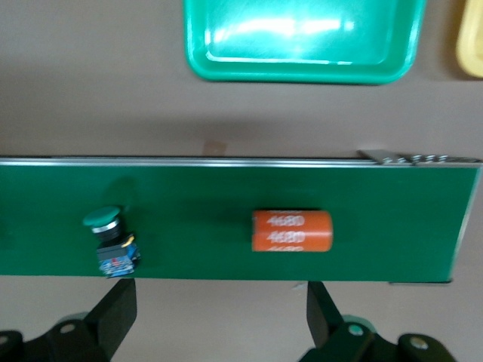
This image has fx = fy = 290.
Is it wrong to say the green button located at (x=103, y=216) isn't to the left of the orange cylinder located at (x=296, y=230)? yes
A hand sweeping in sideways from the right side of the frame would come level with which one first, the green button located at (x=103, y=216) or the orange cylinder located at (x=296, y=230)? the orange cylinder
